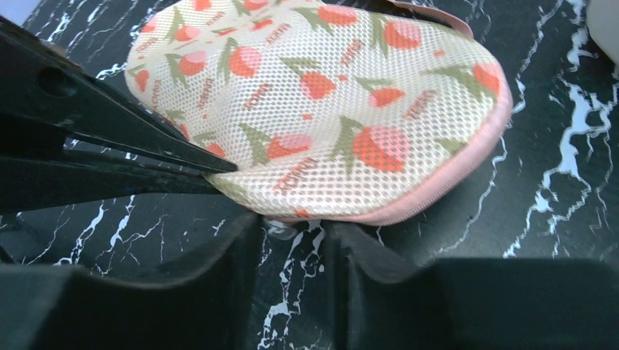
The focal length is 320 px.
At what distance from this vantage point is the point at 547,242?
0.181 meters

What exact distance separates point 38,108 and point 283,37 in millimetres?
146

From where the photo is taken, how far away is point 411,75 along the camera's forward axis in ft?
0.544

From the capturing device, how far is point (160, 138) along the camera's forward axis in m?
0.121

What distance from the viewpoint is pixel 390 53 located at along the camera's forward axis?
18.4cm

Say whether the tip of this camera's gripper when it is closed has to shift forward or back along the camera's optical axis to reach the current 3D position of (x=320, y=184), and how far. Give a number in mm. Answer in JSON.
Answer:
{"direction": "back", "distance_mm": 23}

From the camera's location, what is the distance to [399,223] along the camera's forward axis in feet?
0.691

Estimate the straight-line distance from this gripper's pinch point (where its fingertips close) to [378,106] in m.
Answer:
0.068

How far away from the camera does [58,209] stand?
0.318 metres

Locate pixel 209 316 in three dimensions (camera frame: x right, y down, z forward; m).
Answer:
(-0.022, 0.030, 0.068)

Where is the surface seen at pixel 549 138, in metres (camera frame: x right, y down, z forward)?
(0.153, -0.026, 0.200)

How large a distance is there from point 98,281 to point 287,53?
0.180 m

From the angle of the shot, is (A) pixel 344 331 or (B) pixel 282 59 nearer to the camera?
(A) pixel 344 331

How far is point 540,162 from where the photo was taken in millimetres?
196

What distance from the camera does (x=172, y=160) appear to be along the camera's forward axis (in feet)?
0.422

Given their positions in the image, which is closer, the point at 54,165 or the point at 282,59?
the point at 54,165

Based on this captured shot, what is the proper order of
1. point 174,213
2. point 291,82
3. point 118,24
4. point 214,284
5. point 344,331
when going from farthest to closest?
point 118,24, point 174,213, point 291,82, point 344,331, point 214,284

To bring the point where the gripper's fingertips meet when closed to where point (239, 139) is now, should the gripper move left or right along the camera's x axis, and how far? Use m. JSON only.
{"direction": "left", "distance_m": 0.028}

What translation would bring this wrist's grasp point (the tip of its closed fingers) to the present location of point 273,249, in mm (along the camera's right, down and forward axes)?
(-18, 35, 82)

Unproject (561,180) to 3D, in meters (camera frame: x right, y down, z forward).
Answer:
(0.152, 0.001, 0.189)

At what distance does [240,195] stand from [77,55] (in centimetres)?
41.6

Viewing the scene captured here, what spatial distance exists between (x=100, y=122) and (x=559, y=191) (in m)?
0.236

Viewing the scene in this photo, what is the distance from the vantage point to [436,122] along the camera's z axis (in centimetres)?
13.4

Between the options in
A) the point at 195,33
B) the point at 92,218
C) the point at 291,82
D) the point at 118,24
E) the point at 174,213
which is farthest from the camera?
the point at 118,24

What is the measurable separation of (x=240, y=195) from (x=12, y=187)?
0.234 ft

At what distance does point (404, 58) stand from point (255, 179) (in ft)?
0.365

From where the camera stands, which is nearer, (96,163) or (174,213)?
(96,163)
